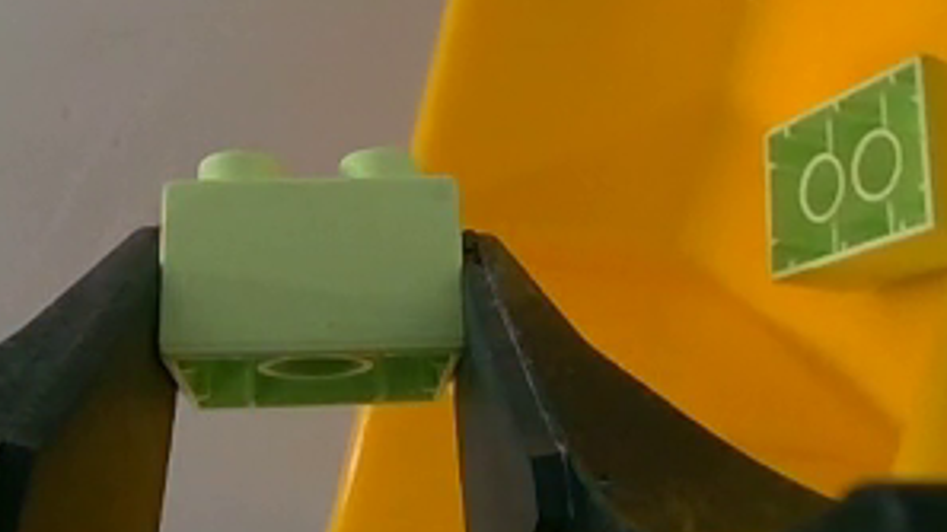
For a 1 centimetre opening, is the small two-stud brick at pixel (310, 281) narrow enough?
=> No.
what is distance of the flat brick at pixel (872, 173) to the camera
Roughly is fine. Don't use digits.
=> Twenty-two centimetres.
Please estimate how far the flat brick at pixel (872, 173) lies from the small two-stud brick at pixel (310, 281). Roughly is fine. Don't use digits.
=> Thirteen centimetres.
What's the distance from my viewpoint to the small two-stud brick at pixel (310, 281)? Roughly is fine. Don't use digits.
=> Thirteen centimetres.
